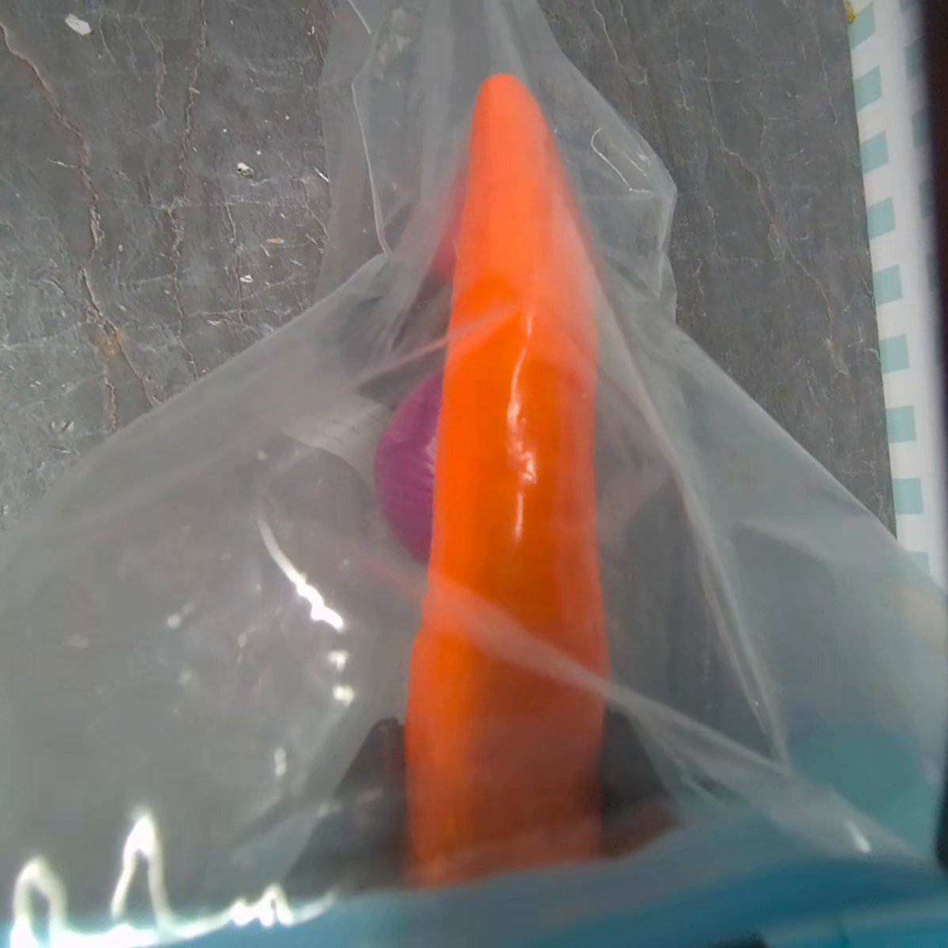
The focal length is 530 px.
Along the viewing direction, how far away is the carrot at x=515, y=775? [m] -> 0.079m
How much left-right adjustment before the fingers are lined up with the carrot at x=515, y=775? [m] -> 0.003m to the right
